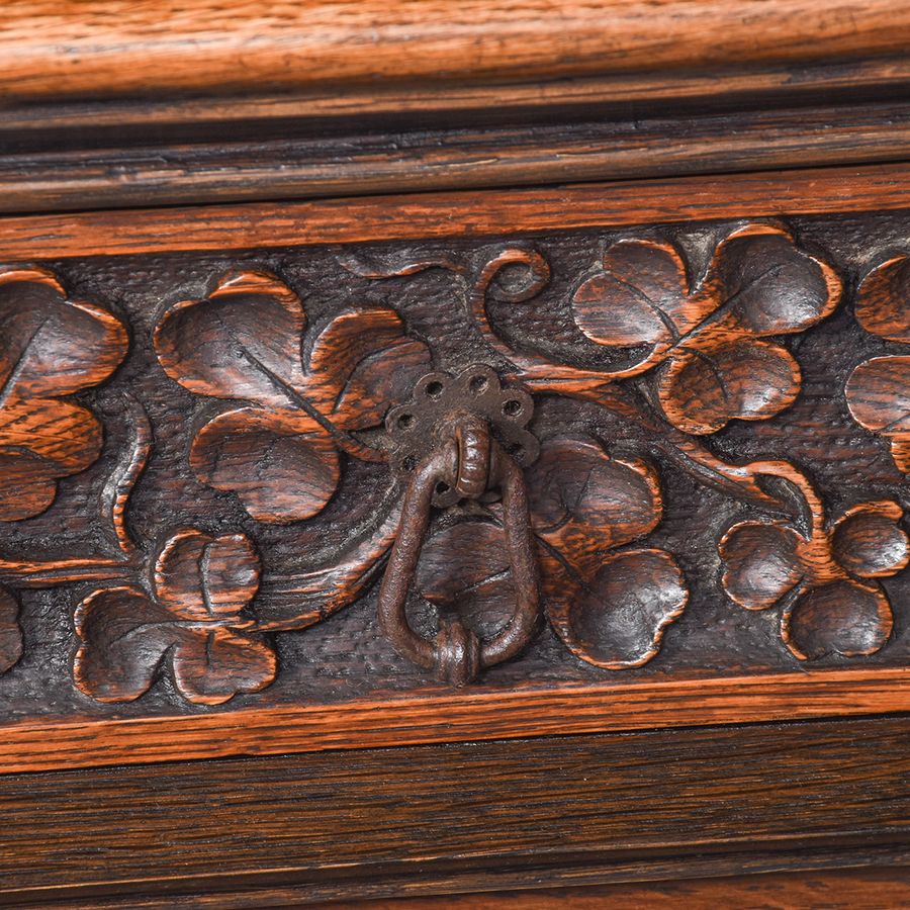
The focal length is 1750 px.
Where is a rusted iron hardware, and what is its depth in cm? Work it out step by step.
Location: (449, 474)
Opposite edges: (455, 684), (467, 368)
Span in the image = sqrt((467 - 455)^2 + (684 - 368)^2) = 316 px
Real span ≈ 7.3 cm
Depth = focal length * real span / span in the image = 1750 * 7.3 / 316 = 40.4 cm
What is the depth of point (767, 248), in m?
0.40
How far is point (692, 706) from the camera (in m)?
0.44
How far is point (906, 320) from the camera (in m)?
0.40
